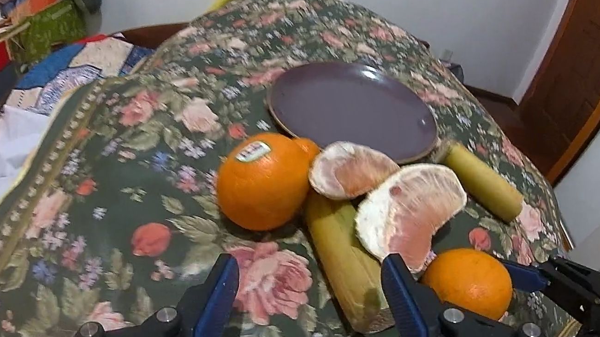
**Question:** check: width of the stickered orange < 3 cm? True or false?
**Answer:** false

